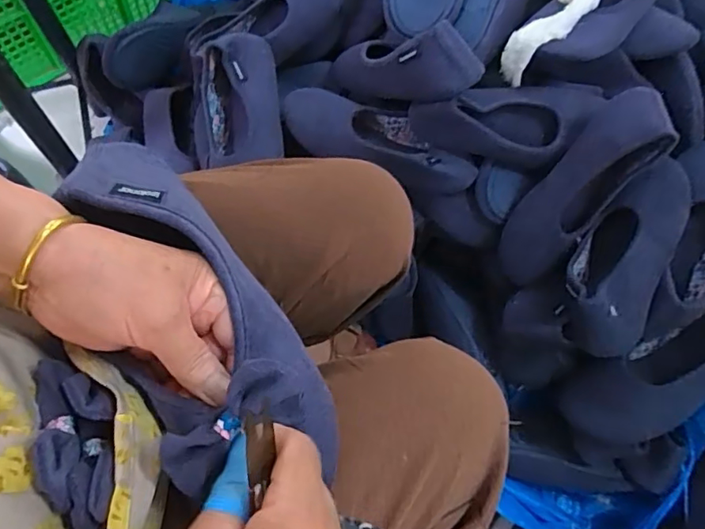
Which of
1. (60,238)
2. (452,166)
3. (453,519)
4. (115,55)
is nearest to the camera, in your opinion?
(60,238)

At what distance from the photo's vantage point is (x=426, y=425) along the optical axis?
1.052 feet

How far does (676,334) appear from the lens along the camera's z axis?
71.0cm

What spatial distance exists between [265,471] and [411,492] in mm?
104

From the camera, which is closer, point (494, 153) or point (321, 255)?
point (321, 255)

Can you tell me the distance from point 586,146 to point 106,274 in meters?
0.557

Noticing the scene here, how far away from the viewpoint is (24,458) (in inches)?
9.73

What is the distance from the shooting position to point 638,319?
59.7 centimetres

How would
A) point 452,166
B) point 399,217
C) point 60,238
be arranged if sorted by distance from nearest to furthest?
point 60,238
point 399,217
point 452,166

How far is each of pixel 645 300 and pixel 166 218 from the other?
0.533 metres

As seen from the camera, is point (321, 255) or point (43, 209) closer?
point (43, 209)

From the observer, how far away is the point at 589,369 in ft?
2.325

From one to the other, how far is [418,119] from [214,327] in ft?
1.456

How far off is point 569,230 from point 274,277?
435mm

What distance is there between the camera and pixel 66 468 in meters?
0.247

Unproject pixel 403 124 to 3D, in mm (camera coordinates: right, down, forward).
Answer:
(65, -184, 695)

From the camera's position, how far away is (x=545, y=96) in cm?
66.8

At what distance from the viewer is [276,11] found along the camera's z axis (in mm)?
710

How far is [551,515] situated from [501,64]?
1.923 ft

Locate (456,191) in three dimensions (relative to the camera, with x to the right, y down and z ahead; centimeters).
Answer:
(12.8, -9.2, 67.3)

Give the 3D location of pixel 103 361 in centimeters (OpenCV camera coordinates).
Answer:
(-13.7, 5.3, 28.4)

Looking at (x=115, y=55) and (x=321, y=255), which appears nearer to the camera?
(x=321, y=255)

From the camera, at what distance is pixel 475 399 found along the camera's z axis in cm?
33.8
